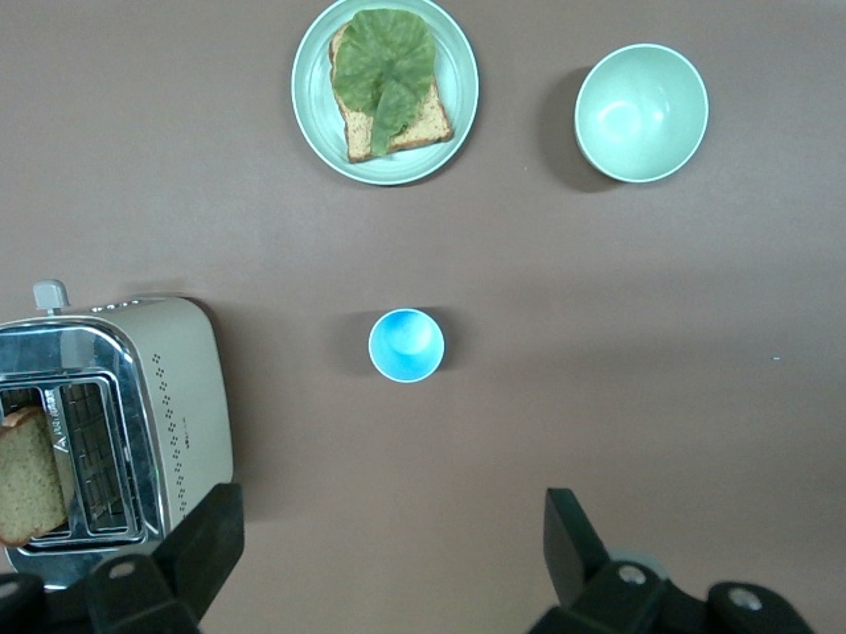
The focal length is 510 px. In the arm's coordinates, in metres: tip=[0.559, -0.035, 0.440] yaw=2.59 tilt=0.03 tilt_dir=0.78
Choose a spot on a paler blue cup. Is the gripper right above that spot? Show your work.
Paler blue cup: at (406, 340)
Going straight down, the gripper lands at: (421, 333)
Offset right in the image ≈ -0.017 m
Offset up in the image ≈ -0.008 m
Image right, in the arm's axes = (cos(yaw), sin(yaw)) = (cos(2.59), sin(2.59)) = (-0.852, 0.524)
Image up, in the arm's axes = (-sin(yaw), cos(yaw)) = (-0.524, -0.852)
Move = offset right × image right + offset up × image up = -0.017 × (-0.852, 0.524) + (-0.008) × (-0.524, -0.852) = (0.019, -0.002) m
New position = tip + move = (0.559, -0.035) + (0.019, -0.002) = (0.578, -0.037) m
Length of the move = √(0.019² + (-0.002)²) = 0.019 m
Lined up (within 0.02 m)? 0.019 < 0.02, so yes
